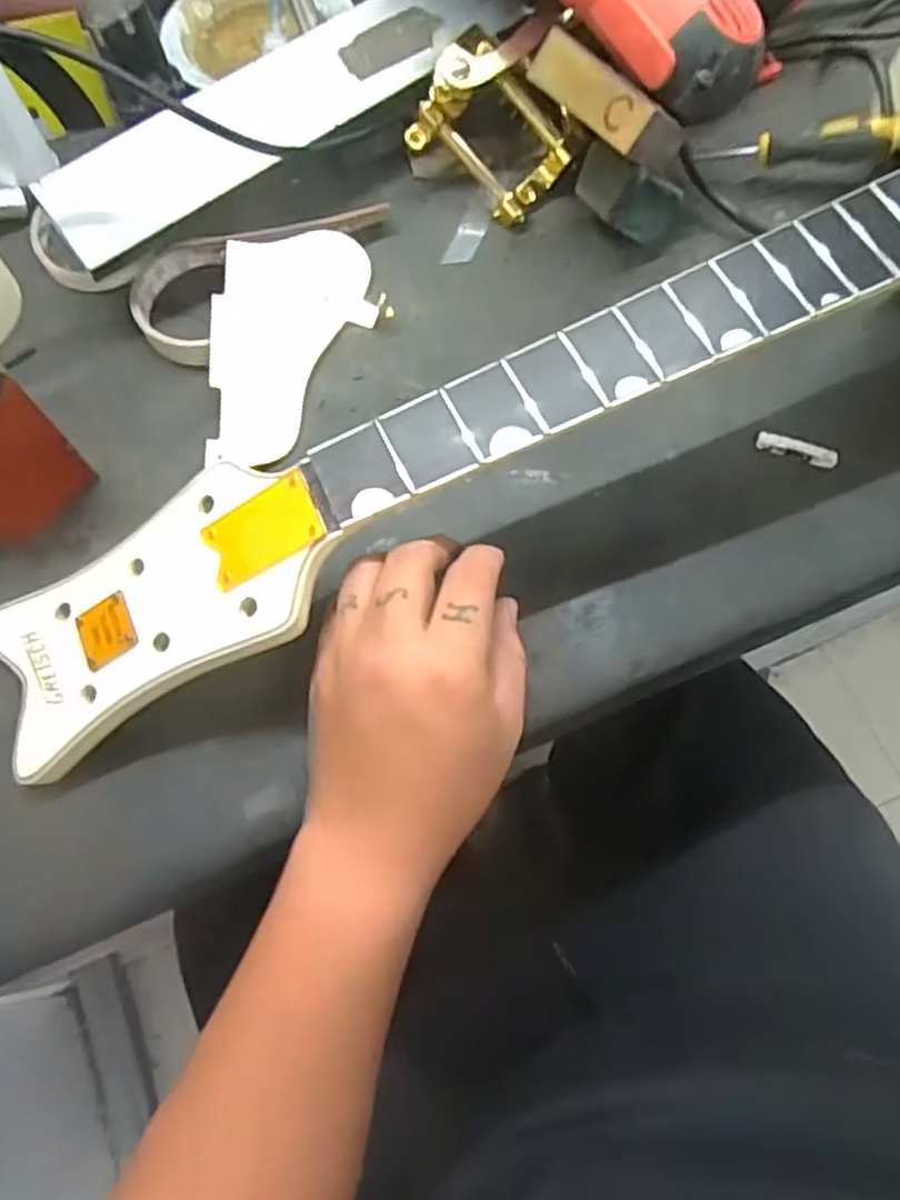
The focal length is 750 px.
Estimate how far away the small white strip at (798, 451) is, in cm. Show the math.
Edge pixels: (755, 438), (838, 464)
True size ≈ 4.9 cm
Size in pixels = √((838 - 755)² + (464 - 438)²) = 87 px
Distance = focal length · true size / size in pixels = 750 · 4.9 / 87 = 42.2 cm
